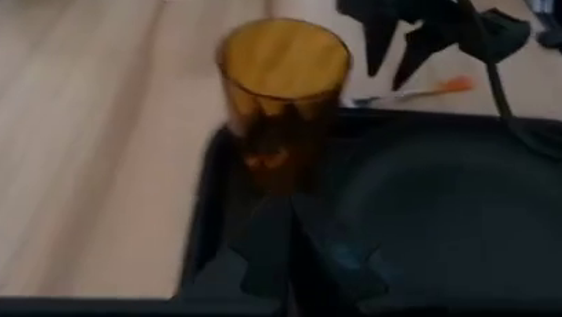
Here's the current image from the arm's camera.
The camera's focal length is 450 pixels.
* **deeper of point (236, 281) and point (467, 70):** point (467, 70)
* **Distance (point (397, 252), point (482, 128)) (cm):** 15.1
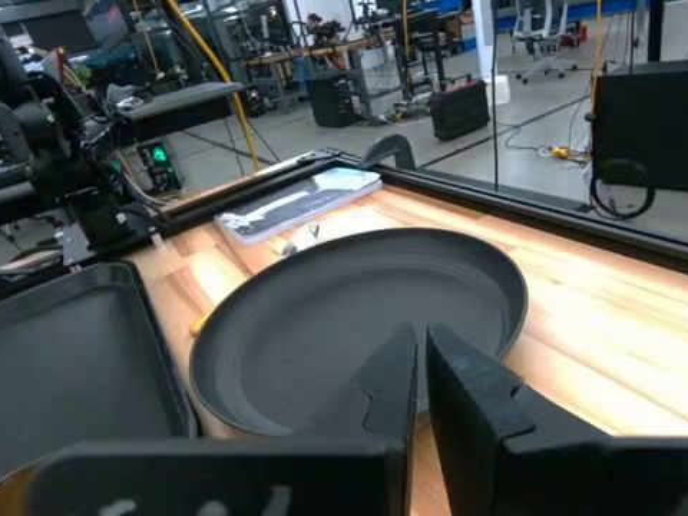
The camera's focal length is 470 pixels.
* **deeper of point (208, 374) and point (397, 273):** point (397, 273)
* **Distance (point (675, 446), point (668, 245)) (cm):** 39.8
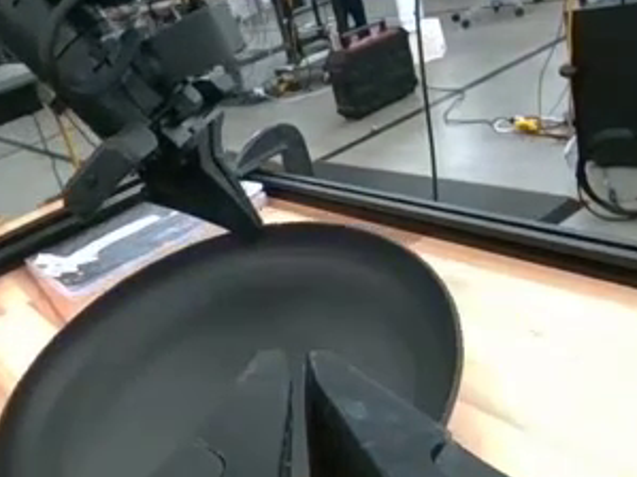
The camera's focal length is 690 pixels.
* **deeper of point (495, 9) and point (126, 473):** point (495, 9)
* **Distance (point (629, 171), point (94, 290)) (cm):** 222.4
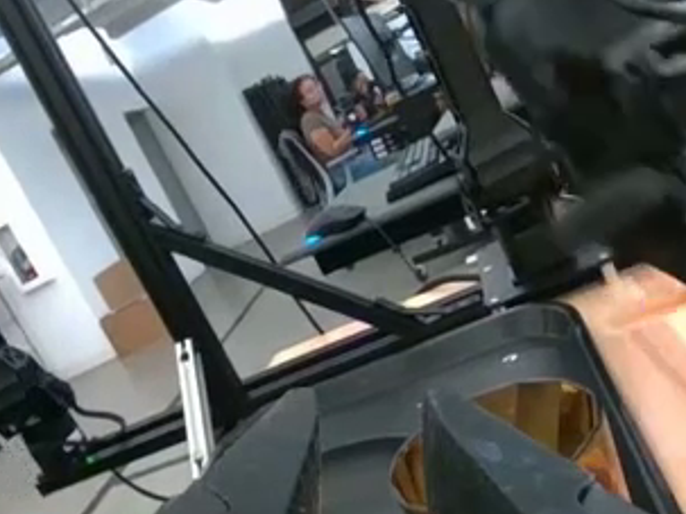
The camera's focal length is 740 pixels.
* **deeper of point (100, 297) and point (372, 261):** point (100, 297)
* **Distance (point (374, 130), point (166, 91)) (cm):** 167.5
